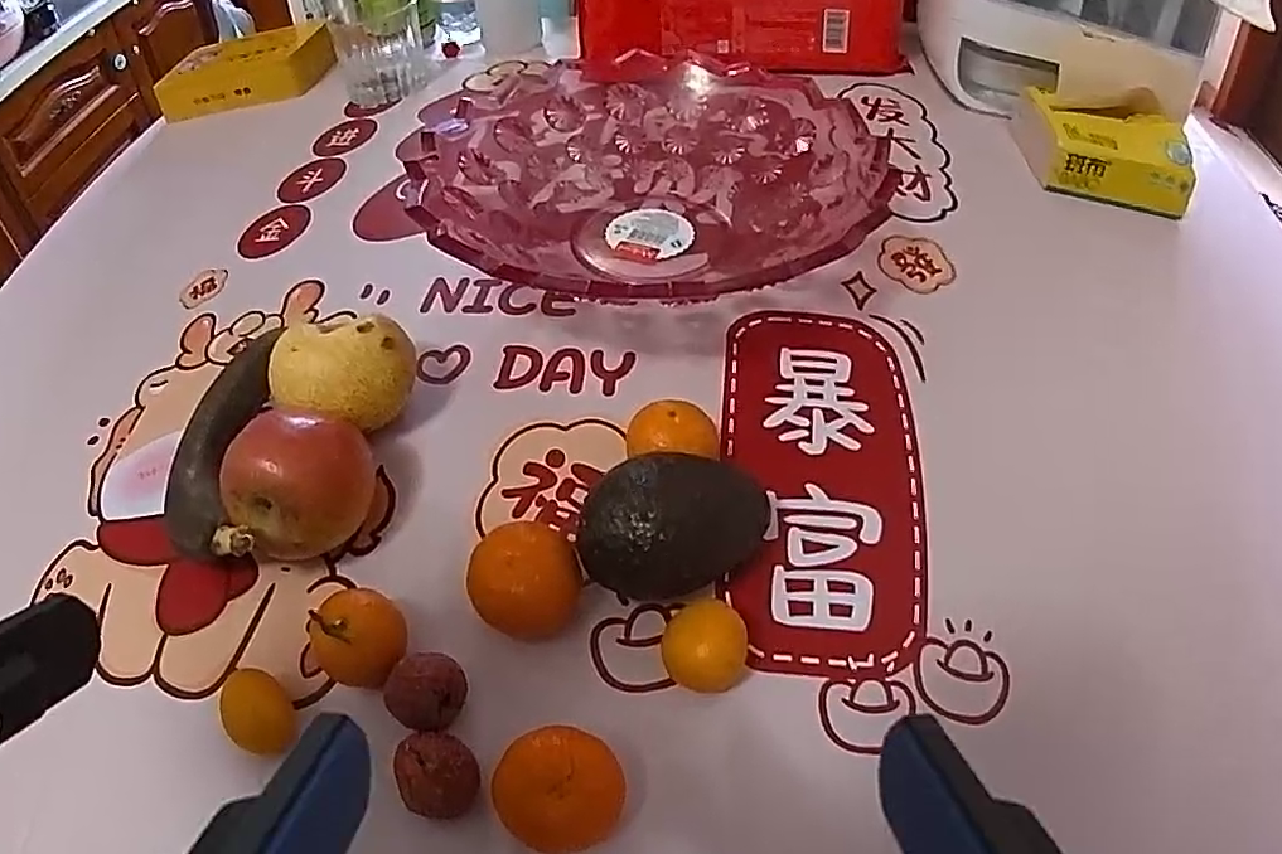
To make the centring error on the red apple worse, should the camera be rotated left or right?
[A] left [B] right
B
Of the red apple and the bright orange at pixel (x=555, y=787), how many sit further right in the photo than the bright orange at pixel (x=555, y=787): one or none?
[A] one [B] none
B
